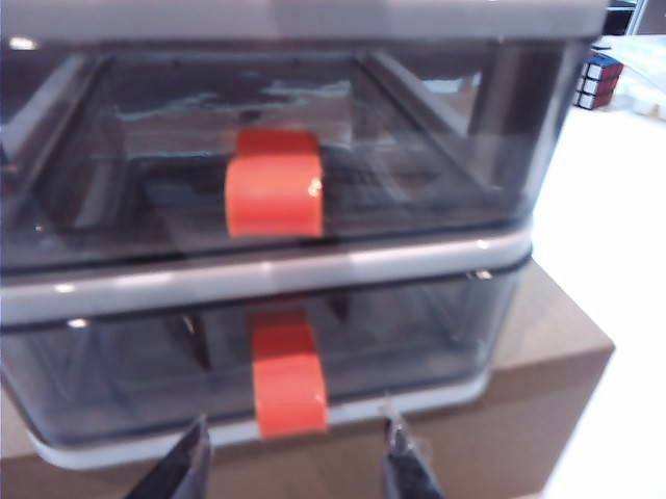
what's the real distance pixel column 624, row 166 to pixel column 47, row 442 The segment joining pixel column 624, row 166 and pixel column 47, row 442 has a length of 55.8 centimeters.
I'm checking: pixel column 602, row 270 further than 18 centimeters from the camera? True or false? True.
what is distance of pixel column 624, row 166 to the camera In this image, the depth of pixel column 624, row 166 is roughly 50.9 centimeters.
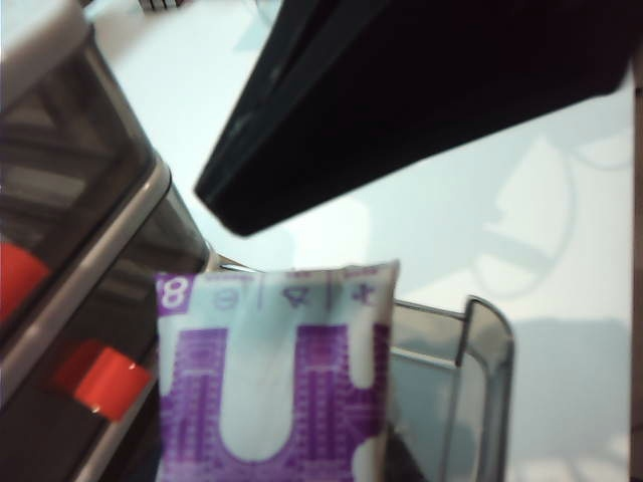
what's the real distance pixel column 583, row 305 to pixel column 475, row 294 The segment joining pixel column 583, row 305 and pixel column 475, row 294 has a length of 6.7 centimeters.
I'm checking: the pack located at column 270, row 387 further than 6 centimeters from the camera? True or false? True.
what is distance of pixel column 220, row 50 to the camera In this image, the depth of pixel column 220, row 50 is roughly 55.8 centimeters.
